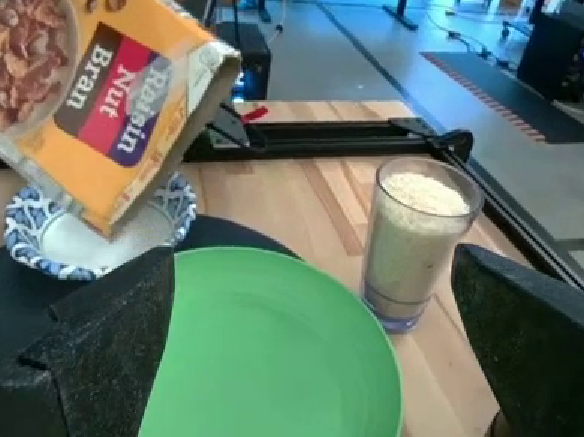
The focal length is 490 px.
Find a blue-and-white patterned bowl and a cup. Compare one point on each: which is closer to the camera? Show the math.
Blue-and-white patterned bowl: at (53, 243), depth ≈ 48.0 cm
Cup: at (426, 198), depth ≈ 38.5 cm
Depths: 38.5 < 48.0
Closer: cup
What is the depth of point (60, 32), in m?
0.426
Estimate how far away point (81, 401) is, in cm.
6.6
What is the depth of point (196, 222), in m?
0.540
